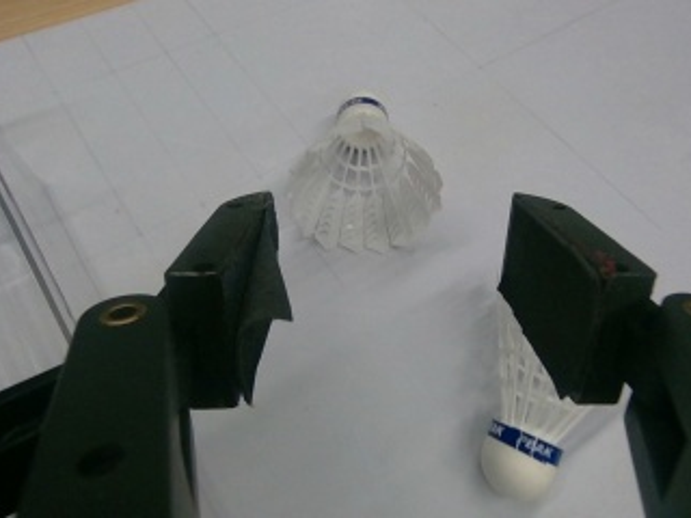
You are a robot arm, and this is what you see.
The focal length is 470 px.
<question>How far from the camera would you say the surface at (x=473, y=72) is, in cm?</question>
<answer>I'd estimate 27.8cm.</answer>
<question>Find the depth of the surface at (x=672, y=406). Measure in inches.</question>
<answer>I'd say 2.6in.</answer>
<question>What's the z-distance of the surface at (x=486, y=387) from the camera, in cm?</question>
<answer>That's 18.8cm.</answer>
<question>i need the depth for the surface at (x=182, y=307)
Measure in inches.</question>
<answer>Approximately 3.0in.</answer>
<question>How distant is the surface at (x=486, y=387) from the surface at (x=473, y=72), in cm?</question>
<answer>roughly 18.9cm</answer>
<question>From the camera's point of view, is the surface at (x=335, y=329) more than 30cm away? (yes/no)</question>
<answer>no</answer>
